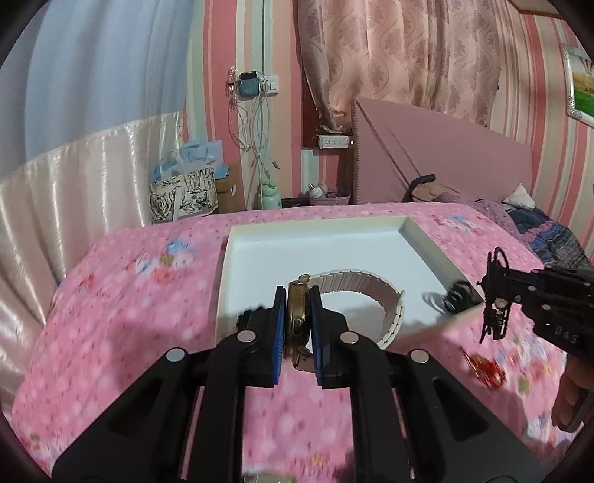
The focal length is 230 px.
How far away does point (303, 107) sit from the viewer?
92.9cm

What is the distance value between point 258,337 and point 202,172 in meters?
0.68

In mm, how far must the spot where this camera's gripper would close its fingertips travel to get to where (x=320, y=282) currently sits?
18

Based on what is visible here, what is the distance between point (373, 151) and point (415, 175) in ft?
0.94

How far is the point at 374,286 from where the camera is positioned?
5.42 inches

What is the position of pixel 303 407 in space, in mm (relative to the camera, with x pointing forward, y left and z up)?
(167, -6, -155)

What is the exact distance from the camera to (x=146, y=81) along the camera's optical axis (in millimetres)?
379

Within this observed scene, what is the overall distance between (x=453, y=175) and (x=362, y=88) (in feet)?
2.41

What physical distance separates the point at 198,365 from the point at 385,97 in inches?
49.02

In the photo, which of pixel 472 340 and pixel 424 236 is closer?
pixel 472 340

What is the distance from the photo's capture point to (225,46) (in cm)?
71.0

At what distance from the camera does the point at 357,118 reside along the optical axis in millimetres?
905

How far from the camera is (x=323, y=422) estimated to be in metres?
0.15

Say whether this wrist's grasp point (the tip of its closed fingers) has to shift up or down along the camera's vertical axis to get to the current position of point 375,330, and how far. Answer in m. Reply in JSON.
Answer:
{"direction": "down", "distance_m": 0.072}

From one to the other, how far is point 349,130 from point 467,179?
0.84 meters

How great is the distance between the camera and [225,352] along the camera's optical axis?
65 mm

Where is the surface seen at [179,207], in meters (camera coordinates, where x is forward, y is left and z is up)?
(0.605, 0.340, 0.087)

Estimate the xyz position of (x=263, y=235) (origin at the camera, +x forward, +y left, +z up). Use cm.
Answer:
(38.3, 5.6, 0.3)

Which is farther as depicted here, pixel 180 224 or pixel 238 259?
pixel 180 224

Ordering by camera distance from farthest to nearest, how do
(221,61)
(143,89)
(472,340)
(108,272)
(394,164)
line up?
(394,164), (221,61), (143,89), (108,272), (472,340)

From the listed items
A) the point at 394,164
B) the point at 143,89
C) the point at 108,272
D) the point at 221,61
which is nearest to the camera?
the point at 108,272

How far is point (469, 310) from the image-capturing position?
21.1cm

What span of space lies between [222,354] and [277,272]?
264mm

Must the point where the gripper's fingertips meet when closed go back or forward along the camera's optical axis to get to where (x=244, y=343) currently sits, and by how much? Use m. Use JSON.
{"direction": "back", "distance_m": 0.060}

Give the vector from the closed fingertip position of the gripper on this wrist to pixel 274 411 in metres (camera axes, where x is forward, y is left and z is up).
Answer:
(0.033, 0.020, -0.122)

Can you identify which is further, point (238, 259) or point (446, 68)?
point (446, 68)

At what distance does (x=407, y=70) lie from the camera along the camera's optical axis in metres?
0.83
